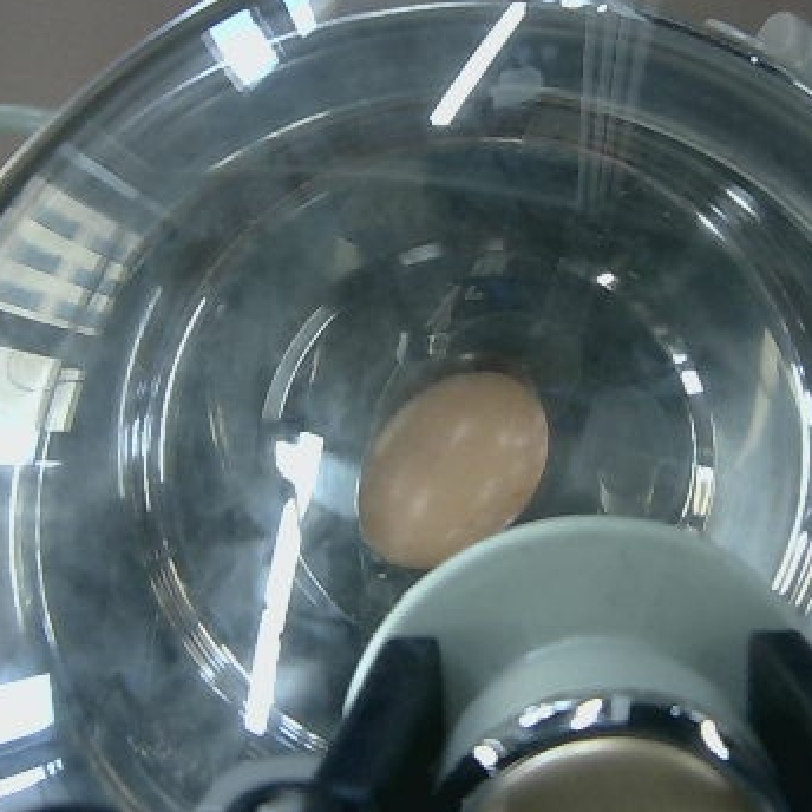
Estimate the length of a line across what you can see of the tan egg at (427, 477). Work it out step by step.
Actual span ≈ 5.2 cm
Opposite edges: (360, 515), (544, 414)
Span in pixels = √((544 − 360)² + (515 − 414)²) = 210 px
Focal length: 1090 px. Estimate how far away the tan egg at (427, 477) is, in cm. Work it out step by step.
Depth = focal length × actual span ÷ span in pixels = 1090 × 5.2 ÷ 210 = 27.0 cm
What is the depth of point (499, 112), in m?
0.223
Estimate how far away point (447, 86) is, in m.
0.215
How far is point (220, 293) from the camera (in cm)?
22.8
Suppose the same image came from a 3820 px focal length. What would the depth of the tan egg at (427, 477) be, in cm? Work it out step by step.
Depth = focal length × actual span ÷ span in pixels = 3820 × 5.2 ÷ 210 = 94.6 cm
